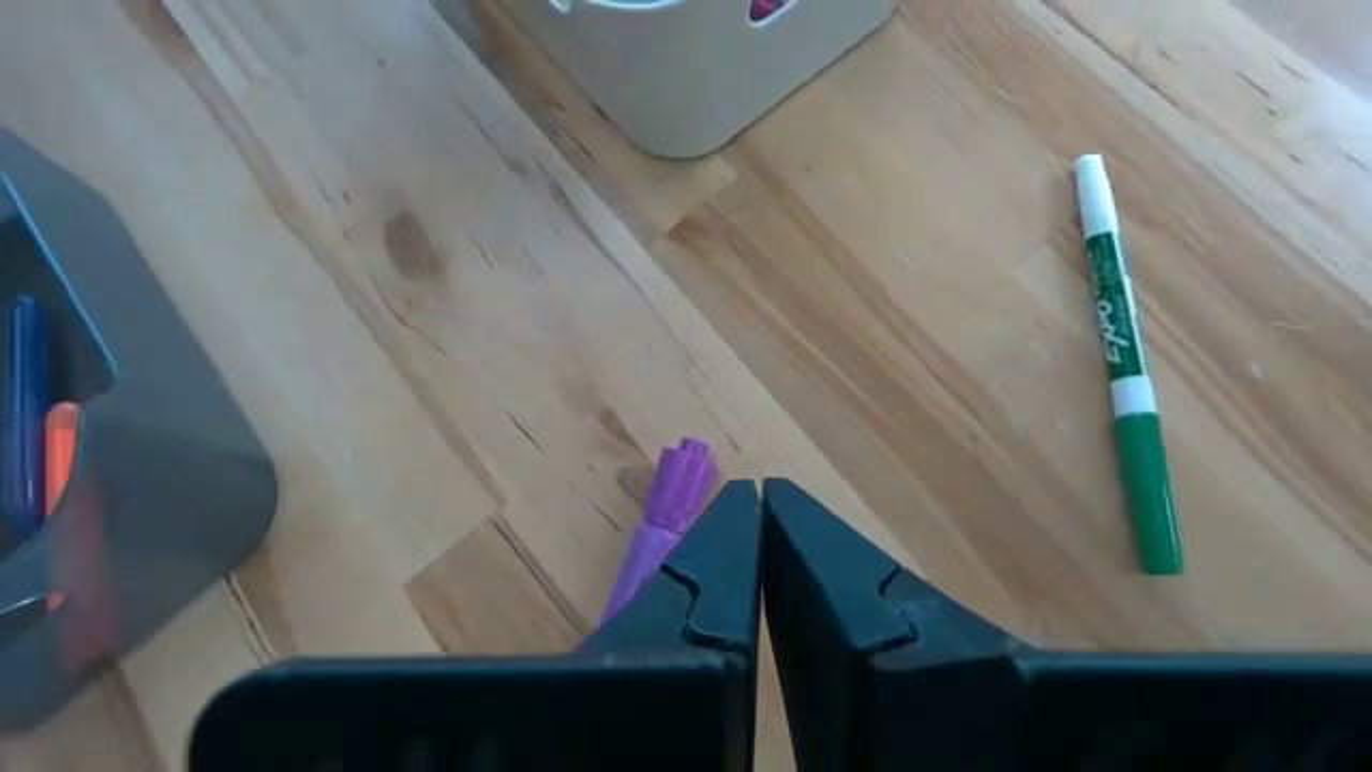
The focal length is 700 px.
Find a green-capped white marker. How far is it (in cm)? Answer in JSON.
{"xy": [1141, 449], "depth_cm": 20.5}
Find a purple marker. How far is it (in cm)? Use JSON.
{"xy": [682, 481], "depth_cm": 21.1}
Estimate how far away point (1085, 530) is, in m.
0.210
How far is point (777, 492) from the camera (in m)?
0.099
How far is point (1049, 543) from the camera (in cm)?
21.0
